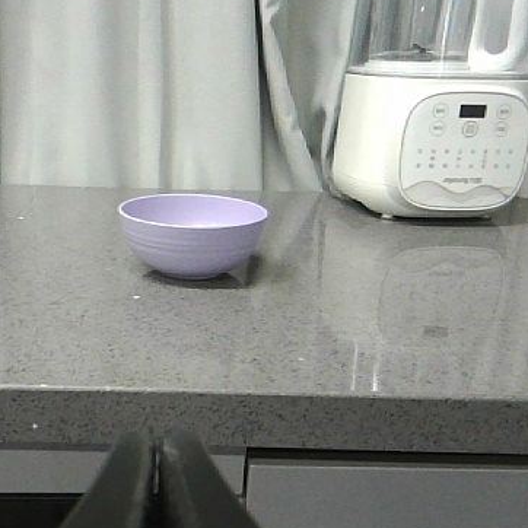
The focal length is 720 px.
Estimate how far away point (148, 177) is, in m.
1.052
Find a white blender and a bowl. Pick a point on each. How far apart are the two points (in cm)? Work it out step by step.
White blender: pixel (433, 114), depth ~ 80.7 cm
Bowl: pixel (187, 235), depth ~ 59.4 cm
Gap in the image plane ~ 32.1 cm
Depth gap = 80.7 - 59.4 = 21.3 cm
Total distance = sqrt(gap in the image plane**2 + depth gap**2) = sqrt(32.1**2 + 21.3**2) = 38.5 cm
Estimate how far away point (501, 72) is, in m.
0.827
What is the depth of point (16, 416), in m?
0.450
